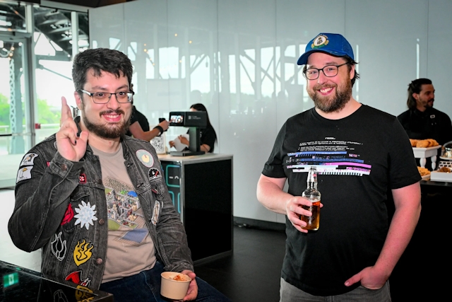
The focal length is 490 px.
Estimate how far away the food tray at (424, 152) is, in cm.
372.4
